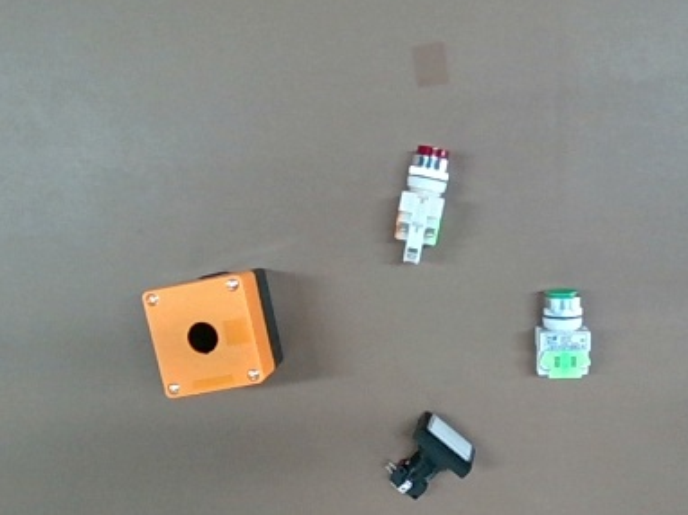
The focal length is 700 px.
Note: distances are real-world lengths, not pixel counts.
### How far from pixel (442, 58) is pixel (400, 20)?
4.0cm

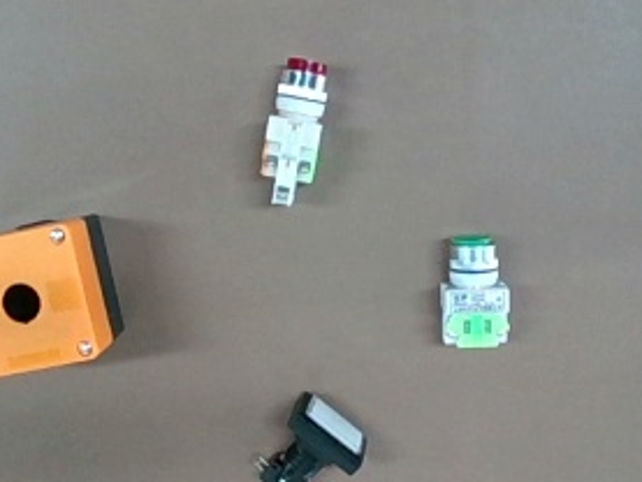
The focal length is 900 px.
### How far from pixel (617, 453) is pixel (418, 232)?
18.8cm

